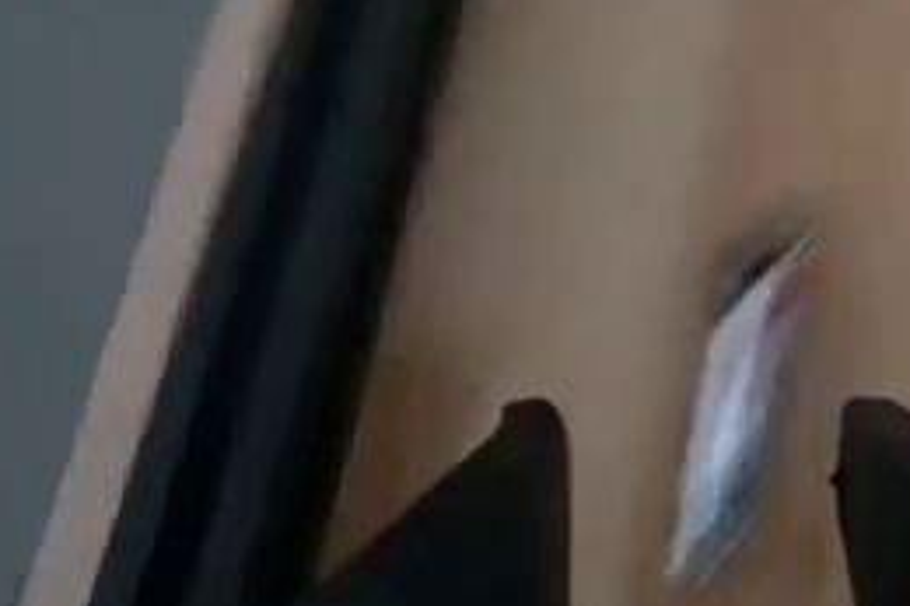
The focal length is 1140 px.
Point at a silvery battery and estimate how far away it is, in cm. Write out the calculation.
Position in the image: (764, 317)
Opposite edges: (699, 582), (774, 247)
Apparent span = √((774 − 699)² + (582 − 247)²) = 343 px
Real span ≈ 4.5 cm
Distance = focal length × real span ÷ apparent span = 1140 × 4.5 ÷ 343 = 15.0 cm
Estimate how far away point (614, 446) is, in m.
0.150
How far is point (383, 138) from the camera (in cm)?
15.2
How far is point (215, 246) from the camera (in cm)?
14.9
